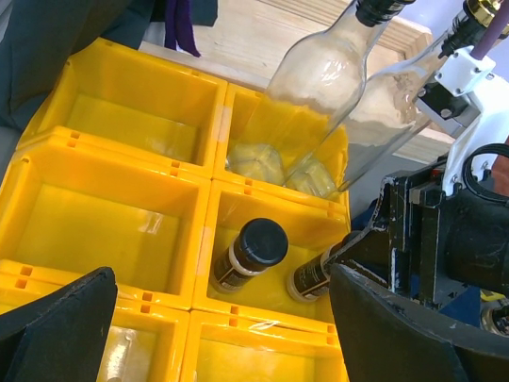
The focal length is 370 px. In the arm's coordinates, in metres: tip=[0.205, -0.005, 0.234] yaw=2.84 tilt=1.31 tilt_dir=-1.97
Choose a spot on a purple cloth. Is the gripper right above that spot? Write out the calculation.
Purple cloth: at (179, 27)
Going straight down, the gripper lands at: (148, 341)
Gap right in the picture ≈ -0.004 m
Gap up in the picture ≈ 0.309 m
Picture right, in the arm's axes = (cos(yaw), sin(yaw)) = (cos(2.84), sin(2.84)) = (-0.955, 0.297)
Picture up, in the arm's axes = (-sin(yaw), cos(yaw)) = (-0.297, -0.955)
Move = gap right × picture right + gap up × picture up = -0.004 × (-0.955, 0.297) + 0.309 × (-0.297, -0.955) = (-0.088, -0.296) m
New position = tip + move = (0.205, -0.005) + (-0.088, -0.296) = (0.117, -0.301) m
Distance to move = √((-0.088)² + (-0.296)²) = 0.309 m
Lined up (within 0.02 m)? 0.309 ≥ 0.02, so no
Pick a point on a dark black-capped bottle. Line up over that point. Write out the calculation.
Dark black-capped bottle: at (258, 249)
Going straight down, the gripper lands at: (148, 341)
Gap right in the picture ≈ 0.067 m
Gap up in the picture ≈ 0.060 m
Picture right, in the arm's axes = (cos(yaw), sin(yaw)) = (cos(2.84), sin(2.84)) = (-0.955, 0.297)
Picture up, in the arm's axes = (-sin(yaw), cos(yaw)) = (-0.297, -0.955)
Move = gap right × picture right + gap up × picture up = 0.067 × (-0.955, 0.297) + 0.060 × (-0.297, -0.955) = (-0.082, -0.037) m
New position = tip + move = (0.205, -0.005) + (-0.082, -0.037) = (0.123, -0.042) m
Distance to move = √((-0.082)² + (-0.037)²) = 0.090 m
Lined up before the move (within 0.02 m)? 0.090 ≥ 0.02, so no
